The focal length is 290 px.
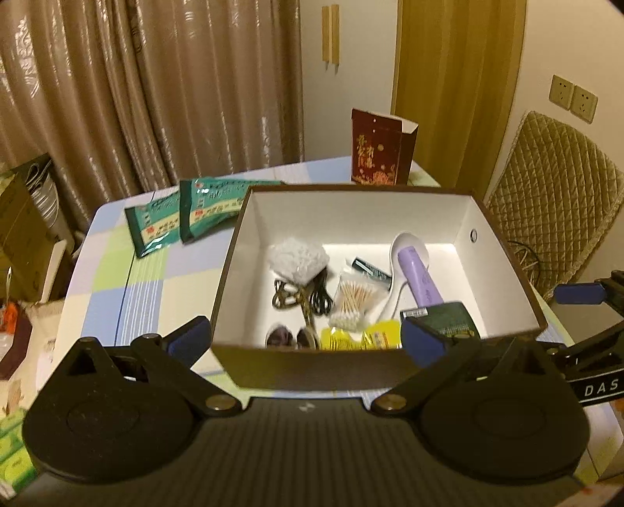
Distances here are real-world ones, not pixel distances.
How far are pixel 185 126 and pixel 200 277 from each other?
1159 millimetres

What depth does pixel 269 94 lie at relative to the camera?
49.81 inches

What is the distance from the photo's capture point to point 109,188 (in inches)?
48.98

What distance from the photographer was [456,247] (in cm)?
45.4

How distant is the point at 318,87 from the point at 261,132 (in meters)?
0.45

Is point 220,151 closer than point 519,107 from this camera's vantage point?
No

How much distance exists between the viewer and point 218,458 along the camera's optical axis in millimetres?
42

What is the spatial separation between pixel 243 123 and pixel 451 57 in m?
1.05

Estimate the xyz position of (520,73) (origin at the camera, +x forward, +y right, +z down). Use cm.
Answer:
(63.6, 70.3, -58.0)

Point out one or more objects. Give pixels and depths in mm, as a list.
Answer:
- box (504, 252): 311 mm

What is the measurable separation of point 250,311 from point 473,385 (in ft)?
1.11

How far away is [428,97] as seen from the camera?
0.64 metres

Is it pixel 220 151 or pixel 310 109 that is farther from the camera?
pixel 220 151

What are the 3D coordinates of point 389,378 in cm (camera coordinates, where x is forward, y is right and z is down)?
(27.3, 8.5, 13.5)

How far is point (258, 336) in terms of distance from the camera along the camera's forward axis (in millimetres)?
358

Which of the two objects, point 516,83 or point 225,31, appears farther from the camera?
point 225,31

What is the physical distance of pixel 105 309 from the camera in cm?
37.7

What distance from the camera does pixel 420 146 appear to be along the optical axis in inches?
29.34
